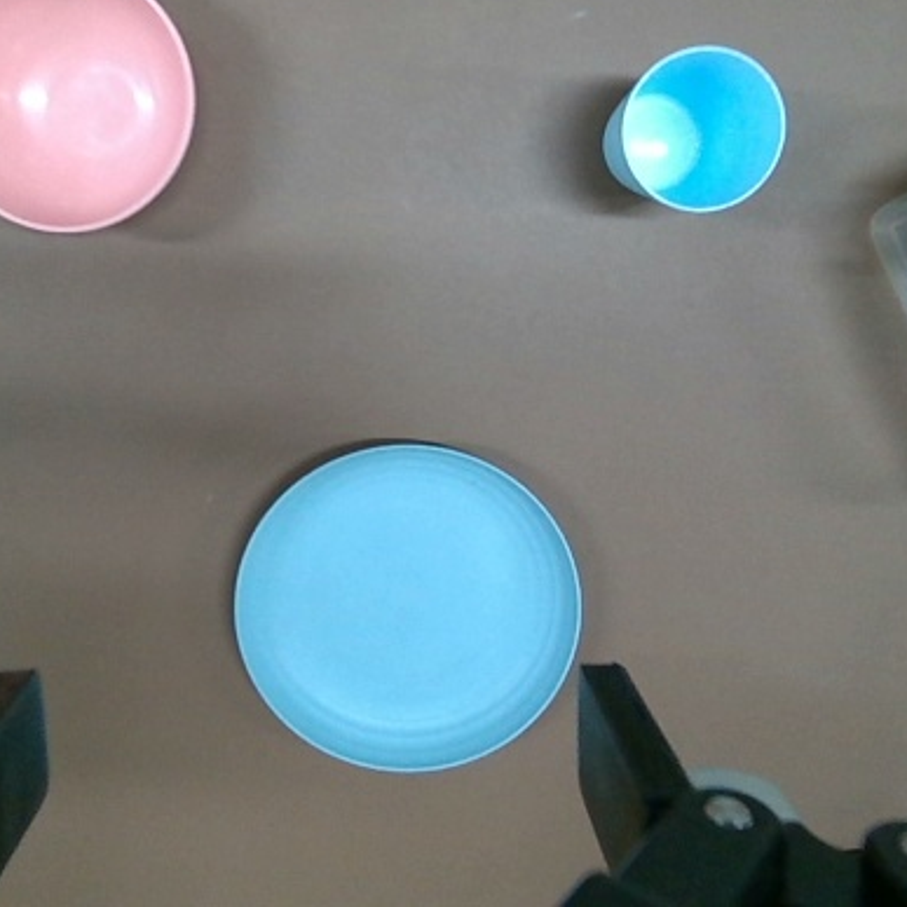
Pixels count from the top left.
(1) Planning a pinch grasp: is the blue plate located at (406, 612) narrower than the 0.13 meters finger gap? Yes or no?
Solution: no
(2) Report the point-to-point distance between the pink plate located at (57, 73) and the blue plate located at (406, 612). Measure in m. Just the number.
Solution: 0.362
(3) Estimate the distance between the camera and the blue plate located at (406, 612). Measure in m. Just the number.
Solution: 0.538
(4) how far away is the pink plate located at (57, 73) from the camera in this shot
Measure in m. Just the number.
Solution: 0.484
